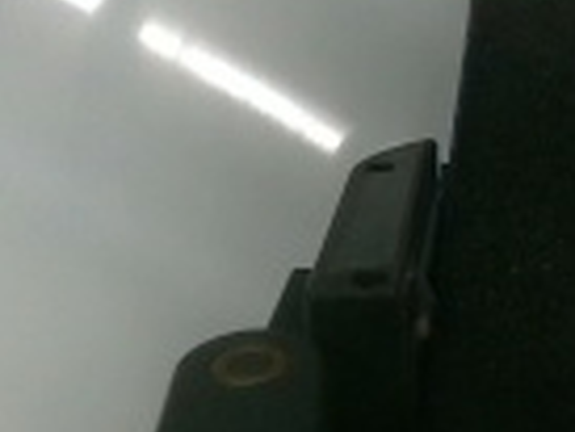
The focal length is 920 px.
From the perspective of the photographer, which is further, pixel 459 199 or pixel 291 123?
pixel 291 123

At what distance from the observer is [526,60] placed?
8.4 cm

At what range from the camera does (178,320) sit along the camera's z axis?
126mm

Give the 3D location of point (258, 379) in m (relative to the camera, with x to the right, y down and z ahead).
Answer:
(-0.002, 0.013, 0.073)

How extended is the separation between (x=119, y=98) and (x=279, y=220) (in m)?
0.029

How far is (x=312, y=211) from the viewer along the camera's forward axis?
130mm

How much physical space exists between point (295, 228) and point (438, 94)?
0.030m

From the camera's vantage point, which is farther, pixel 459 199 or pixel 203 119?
pixel 203 119

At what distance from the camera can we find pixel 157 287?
128mm

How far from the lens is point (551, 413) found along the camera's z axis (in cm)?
7.4

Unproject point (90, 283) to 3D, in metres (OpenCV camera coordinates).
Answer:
(-0.025, 0.009, 0.128)

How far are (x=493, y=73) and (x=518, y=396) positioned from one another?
30 mm

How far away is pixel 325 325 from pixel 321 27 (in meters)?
0.076

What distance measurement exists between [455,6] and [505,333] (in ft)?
0.255

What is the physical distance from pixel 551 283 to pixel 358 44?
0.071 m

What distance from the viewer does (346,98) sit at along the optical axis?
0.447ft

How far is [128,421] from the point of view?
0.122 m

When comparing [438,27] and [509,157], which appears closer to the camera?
[509,157]

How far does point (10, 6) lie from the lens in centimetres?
14.3

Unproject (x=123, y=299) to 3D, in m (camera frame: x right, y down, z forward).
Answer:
(-0.021, 0.011, 0.128)

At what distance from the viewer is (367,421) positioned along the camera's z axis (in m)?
0.076
